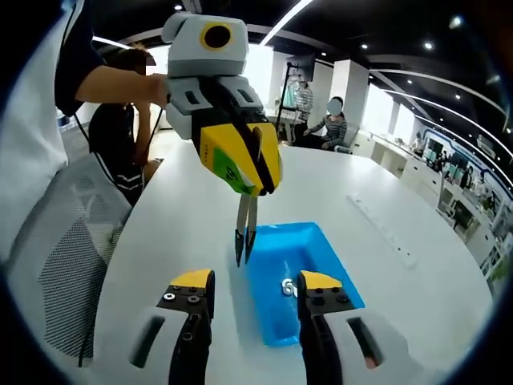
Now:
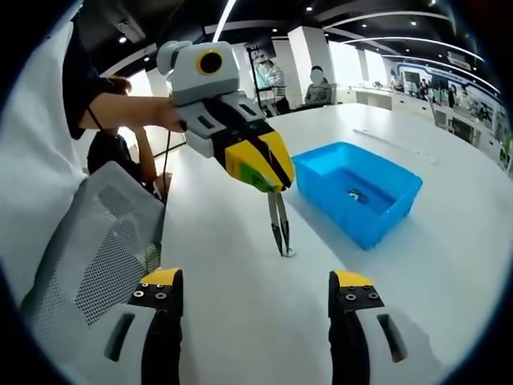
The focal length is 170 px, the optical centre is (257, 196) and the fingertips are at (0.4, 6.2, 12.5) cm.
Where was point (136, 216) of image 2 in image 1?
[102, 210]
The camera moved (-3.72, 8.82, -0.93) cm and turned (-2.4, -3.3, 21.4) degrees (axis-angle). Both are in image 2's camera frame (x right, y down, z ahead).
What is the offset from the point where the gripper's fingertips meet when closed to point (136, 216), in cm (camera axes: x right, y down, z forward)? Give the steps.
In image 1: (102, 210)
Lens distortion: too large to triangulate
Depth by eye ≈ 24.9 cm
Right of the camera ≈ -22.0 cm
Down from the camera ≈ 3.8 cm
Offset = (right, down, depth) − fingertips = (-22.0, 3.8, 24.9) − (0.4, 6.2, 12.5) = (-22.4, -2.4, 12.4) cm
Between the fingers? no
